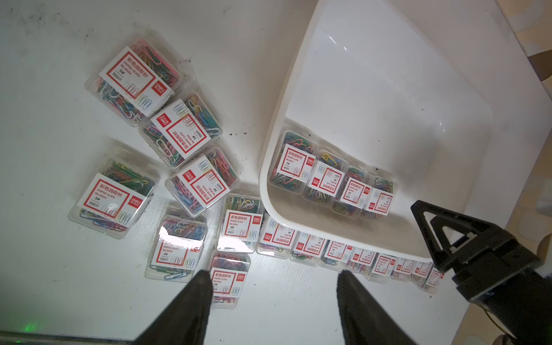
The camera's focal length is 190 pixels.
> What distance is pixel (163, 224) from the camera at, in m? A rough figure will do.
0.21 metres.
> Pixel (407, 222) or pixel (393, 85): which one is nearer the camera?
Pixel (393, 85).
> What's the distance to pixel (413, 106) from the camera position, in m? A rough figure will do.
0.33 metres.
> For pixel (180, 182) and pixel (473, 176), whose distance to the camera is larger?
Pixel (473, 176).
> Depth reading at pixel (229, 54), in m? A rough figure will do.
0.22 metres.
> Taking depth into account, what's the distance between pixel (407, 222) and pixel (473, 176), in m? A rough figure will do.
0.12 metres.
